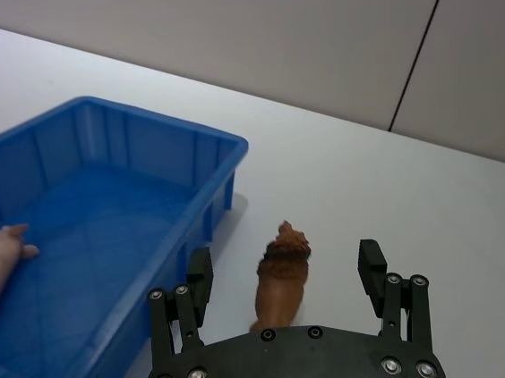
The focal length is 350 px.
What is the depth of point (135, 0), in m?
0.574
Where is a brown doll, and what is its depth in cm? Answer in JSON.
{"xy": [283, 266], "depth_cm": 22.4}
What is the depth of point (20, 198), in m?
0.293
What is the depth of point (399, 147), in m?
0.521
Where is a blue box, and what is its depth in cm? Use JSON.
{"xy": [120, 188], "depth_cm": 34.6}
